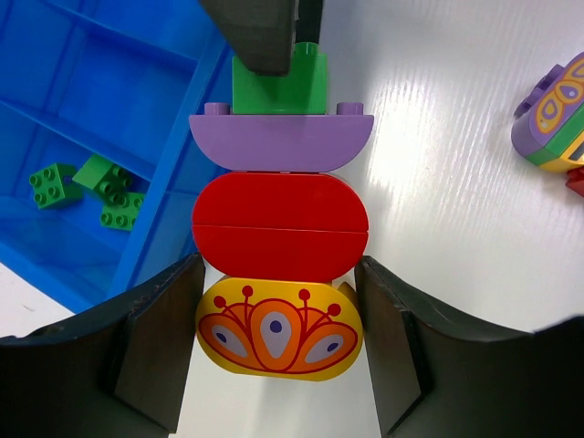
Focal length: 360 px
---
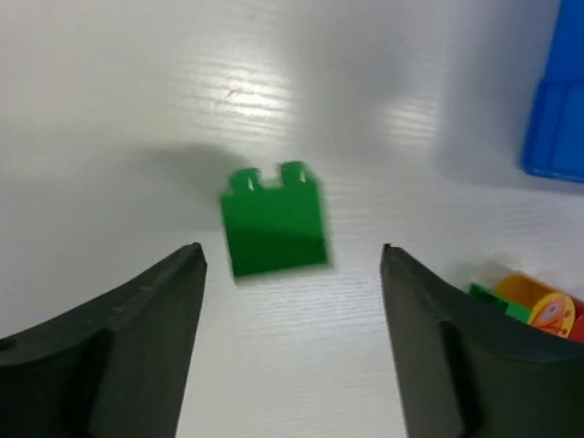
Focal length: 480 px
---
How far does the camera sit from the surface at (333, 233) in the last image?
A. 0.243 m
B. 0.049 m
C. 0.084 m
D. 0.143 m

A

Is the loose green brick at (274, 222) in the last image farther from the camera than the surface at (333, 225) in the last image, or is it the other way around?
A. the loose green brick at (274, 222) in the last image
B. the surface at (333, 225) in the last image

B

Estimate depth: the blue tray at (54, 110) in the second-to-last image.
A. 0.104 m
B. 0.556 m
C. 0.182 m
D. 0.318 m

D

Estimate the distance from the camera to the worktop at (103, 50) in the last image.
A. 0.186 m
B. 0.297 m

A

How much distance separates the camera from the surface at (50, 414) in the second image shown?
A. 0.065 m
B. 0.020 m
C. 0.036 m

A

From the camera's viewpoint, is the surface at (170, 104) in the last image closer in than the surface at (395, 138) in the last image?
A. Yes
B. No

A

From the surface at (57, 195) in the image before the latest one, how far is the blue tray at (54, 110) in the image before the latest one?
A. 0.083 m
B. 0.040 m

A

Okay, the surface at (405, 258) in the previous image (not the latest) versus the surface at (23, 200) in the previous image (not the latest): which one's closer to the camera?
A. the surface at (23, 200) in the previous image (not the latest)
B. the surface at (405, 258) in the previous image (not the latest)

B

